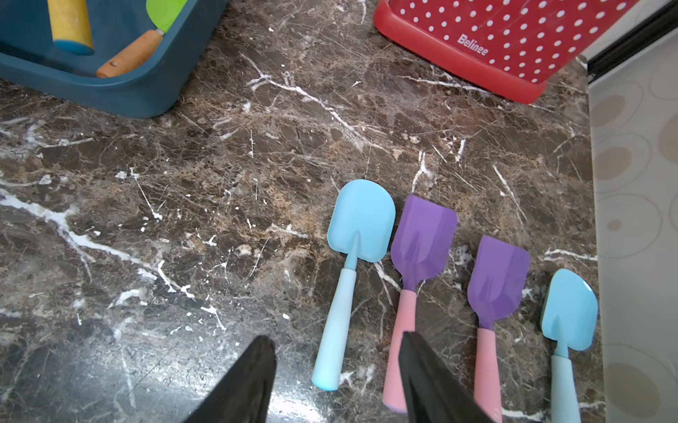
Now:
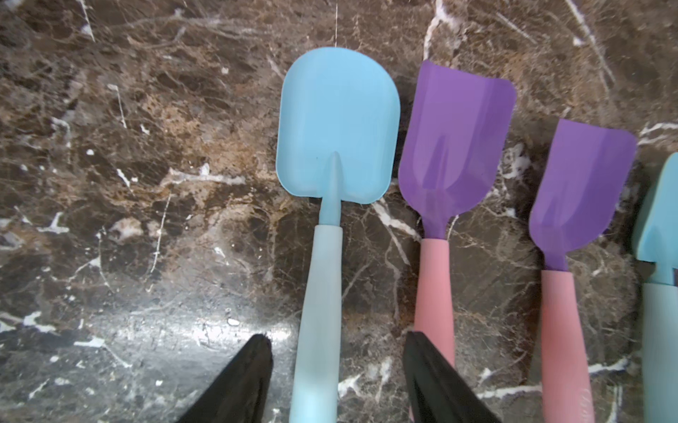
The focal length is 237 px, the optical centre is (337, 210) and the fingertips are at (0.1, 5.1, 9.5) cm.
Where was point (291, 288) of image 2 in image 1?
[321, 304]
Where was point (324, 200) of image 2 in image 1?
[348, 255]
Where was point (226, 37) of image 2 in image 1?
[312, 165]
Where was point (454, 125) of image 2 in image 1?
[424, 228]
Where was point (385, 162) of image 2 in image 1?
[384, 241]
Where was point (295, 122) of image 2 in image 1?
[341, 213]
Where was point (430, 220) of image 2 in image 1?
[407, 280]
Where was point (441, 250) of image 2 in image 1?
[411, 297]
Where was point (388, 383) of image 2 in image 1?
[370, 383]
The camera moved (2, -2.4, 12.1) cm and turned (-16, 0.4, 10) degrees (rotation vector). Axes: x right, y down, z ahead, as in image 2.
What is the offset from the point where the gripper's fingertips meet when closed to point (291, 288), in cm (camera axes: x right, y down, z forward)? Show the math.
Match in image 1: (321, 304)
Lens distortion: small, but non-square pixels can throw off triangulation
Depth by eye ≈ 15.0 cm
Right of the camera ≈ -3.0 cm
Down from the camera ≈ 4.6 cm
From the fingertips = (right, down, depth) - fingertips = (-3.0, 4.6, 15.0) - (0.1, 5.1, 9.5) = (-3.1, -0.5, 5.5) cm
If I closed now, would that point be between the fingertips? no
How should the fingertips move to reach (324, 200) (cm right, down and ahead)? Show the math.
Match in image 1: (348, 255)
Lens distortion: small, but non-square pixels can throw off triangulation
Depth by eye ≈ 14.6 cm
Right of the camera = (x - centre x) · depth / focal length = (324 - 337) · 14.6 / 237 = -0.8 cm
Down from the camera = (y - centre y) · depth / focal length = (200 - 210) · 14.6 / 237 = -0.6 cm
From the fingertips = (right, down, depth) - fingertips = (-0.8, -0.6, 14.6) - (0.1, 5.1, 9.5) = (-0.9, -5.7, 5.1) cm
If I closed now, would that point be between the fingertips? no
